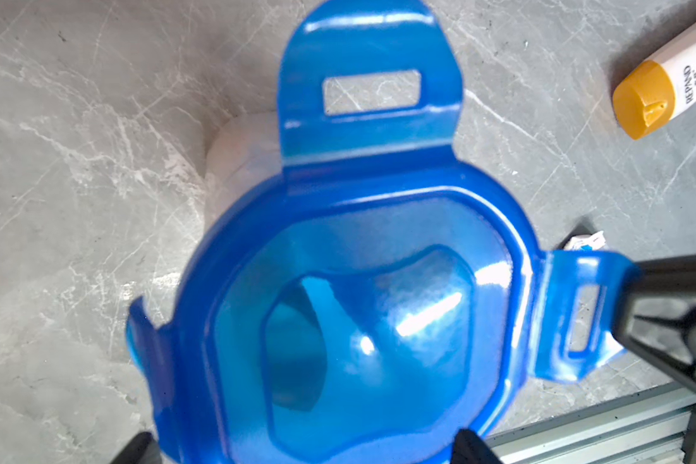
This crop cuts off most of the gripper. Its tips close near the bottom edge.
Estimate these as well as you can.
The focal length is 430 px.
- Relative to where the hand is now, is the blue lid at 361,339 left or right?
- Right.
